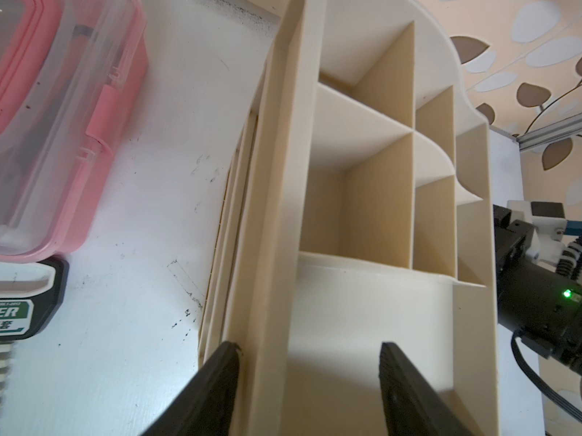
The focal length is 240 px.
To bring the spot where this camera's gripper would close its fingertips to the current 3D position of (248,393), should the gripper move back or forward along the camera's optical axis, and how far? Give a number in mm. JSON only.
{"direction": "back", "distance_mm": 19}

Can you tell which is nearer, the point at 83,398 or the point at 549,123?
the point at 83,398

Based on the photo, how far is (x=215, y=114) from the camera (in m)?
0.35

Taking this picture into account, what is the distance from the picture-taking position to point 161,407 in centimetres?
28.8

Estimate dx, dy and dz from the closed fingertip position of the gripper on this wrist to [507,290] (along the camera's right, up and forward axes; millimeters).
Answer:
(191, -12, 112)

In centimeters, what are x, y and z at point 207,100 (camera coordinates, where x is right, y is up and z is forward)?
(-11.6, 15.6, 35.4)

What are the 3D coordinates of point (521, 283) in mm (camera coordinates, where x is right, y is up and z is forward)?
(206, -55, 201)

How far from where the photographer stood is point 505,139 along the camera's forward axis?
2.008ft

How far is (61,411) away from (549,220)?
1.733 feet

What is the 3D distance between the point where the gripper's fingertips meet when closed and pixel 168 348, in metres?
0.27

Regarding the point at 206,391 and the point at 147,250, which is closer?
the point at 206,391

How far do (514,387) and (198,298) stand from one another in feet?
2.24

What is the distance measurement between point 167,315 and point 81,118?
20.7 cm

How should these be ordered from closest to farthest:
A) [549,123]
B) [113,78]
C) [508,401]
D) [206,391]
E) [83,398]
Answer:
1. [206,391]
2. [113,78]
3. [83,398]
4. [508,401]
5. [549,123]

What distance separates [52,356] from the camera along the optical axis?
0.868 ft

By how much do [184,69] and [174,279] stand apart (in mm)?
266

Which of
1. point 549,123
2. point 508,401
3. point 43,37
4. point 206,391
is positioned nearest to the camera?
point 206,391

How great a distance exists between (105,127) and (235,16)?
0.28 m

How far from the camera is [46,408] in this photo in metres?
0.26

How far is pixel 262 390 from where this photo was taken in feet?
0.23

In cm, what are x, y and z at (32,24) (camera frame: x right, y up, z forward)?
(-18.7, 13.2, 19.2)

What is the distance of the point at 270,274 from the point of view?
0.08 metres

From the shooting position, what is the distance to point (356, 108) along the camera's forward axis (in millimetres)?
116

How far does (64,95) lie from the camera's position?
208 mm

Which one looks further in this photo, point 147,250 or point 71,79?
point 147,250

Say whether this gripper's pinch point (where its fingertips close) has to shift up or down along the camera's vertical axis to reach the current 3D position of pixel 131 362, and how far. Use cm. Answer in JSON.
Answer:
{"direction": "down", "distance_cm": 10.0}

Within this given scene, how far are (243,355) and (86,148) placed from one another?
0.796 ft
